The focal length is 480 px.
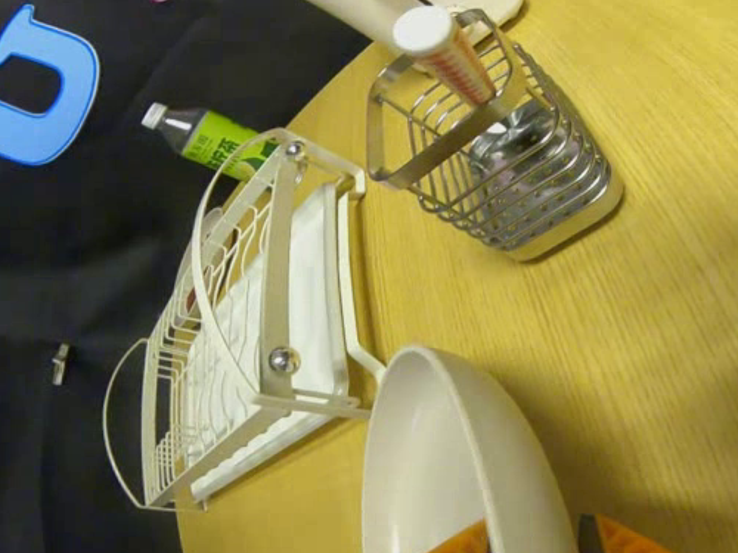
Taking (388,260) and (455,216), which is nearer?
(455,216)

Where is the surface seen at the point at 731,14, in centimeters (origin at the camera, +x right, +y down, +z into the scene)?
(18.4, -19.1, 18.4)

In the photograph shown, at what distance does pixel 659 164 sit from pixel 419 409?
7.00 inches

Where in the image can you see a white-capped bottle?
(449, 55)

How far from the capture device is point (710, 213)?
0.528 feet

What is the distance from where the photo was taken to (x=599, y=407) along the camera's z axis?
170 millimetres

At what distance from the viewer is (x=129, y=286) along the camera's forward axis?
1.061 meters

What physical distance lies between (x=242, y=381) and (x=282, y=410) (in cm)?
4.3

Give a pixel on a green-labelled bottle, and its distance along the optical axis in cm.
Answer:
(205,136), 48.9 cm

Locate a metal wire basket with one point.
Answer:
[501, 158]

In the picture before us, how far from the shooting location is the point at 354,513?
11.11 inches

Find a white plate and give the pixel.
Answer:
[456, 475]

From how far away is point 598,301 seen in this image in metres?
0.191

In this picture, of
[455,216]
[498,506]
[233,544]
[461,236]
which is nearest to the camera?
[498,506]

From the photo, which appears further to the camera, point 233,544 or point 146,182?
point 146,182

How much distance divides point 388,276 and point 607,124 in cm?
17.7

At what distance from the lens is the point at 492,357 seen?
22.8 cm

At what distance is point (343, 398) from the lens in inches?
10.13

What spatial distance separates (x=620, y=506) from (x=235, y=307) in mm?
462

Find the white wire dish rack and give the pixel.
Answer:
(250, 328)

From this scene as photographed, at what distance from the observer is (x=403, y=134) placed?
0.403 m

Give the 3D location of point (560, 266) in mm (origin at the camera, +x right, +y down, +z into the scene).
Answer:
(89, -7, 216)
